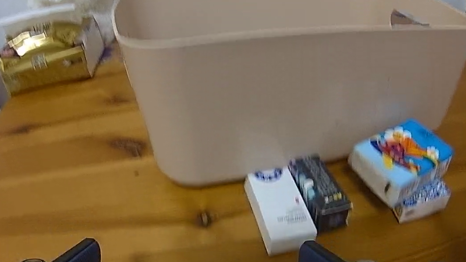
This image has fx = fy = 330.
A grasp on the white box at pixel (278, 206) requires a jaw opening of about 3.3 cm.
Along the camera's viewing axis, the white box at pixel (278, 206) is 21.1 cm out.
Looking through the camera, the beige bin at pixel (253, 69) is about 17.6 cm away.
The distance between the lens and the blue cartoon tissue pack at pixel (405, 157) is 19.1 cm.
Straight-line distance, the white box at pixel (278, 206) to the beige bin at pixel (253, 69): 8.9 cm.
